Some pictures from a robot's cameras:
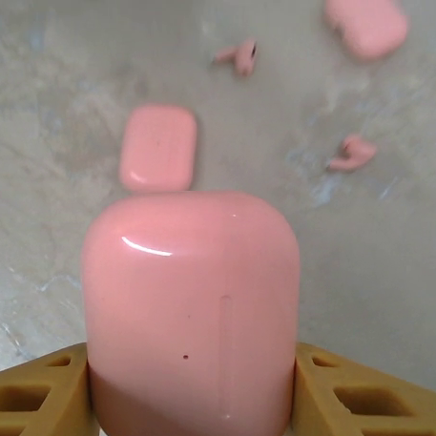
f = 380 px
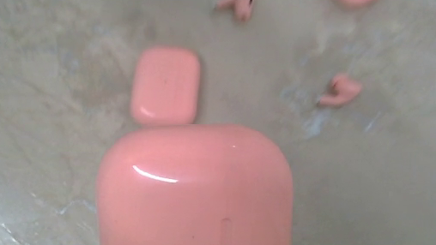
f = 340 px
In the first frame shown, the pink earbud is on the right.
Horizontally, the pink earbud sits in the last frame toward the right.
